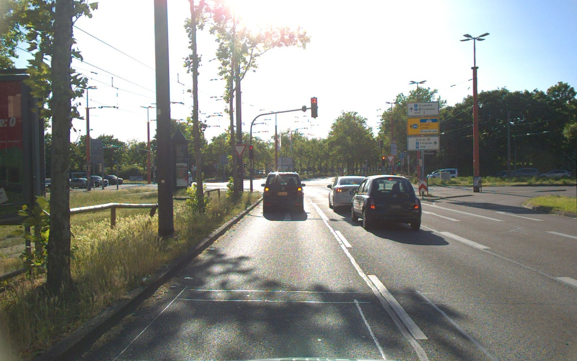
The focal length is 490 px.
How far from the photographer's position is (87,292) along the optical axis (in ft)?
17.7

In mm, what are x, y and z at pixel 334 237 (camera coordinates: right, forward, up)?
(1014, 12103, -1414)

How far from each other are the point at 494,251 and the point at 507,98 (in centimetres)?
7473

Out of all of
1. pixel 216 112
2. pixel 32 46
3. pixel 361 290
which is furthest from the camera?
pixel 216 112

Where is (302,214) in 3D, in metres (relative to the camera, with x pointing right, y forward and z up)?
(0.34, 18.74, -1.37)

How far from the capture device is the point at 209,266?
818 centimetres

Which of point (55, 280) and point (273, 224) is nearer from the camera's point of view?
point (55, 280)

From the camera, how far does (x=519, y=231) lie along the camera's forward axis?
43.4 feet

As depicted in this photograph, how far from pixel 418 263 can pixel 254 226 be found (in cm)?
697

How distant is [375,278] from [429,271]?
1.13m

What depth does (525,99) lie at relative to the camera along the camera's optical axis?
75774 millimetres

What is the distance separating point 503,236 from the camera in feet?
40.5

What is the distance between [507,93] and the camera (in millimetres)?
77466

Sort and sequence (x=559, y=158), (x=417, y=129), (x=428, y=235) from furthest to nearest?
(x=559, y=158) → (x=417, y=129) → (x=428, y=235)

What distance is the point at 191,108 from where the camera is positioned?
14.9m

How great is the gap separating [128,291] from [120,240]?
209 centimetres

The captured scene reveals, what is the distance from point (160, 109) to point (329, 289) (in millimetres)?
5864

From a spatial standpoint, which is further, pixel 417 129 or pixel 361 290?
pixel 417 129

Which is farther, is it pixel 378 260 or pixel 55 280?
pixel 378 260

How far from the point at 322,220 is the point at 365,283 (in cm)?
925

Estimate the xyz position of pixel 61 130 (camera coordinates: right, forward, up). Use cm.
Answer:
(-259, 540, 50)

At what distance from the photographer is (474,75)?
4137cm

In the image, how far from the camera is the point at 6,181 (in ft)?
21.2
